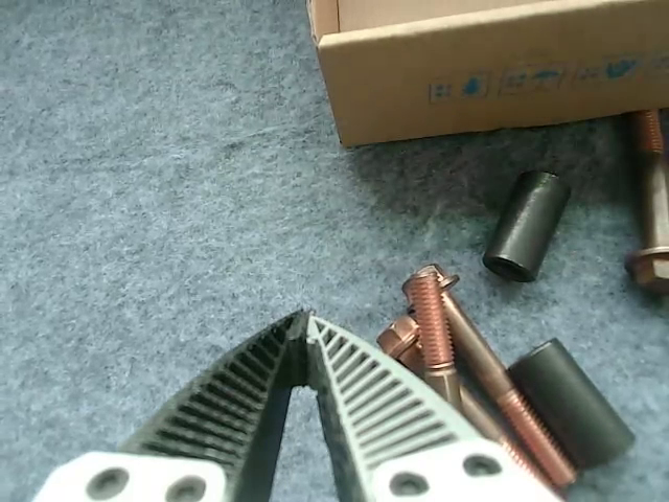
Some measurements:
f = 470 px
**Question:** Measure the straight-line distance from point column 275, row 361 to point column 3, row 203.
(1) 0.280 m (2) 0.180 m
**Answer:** (2)

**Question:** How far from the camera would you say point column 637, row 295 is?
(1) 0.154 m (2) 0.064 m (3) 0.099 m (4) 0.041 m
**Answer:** (1)

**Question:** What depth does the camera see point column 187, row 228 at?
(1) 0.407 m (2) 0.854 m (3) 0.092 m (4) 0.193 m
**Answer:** (4)

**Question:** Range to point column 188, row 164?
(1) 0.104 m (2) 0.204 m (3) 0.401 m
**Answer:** (2)

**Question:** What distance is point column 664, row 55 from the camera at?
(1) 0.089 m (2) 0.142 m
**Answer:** (2)

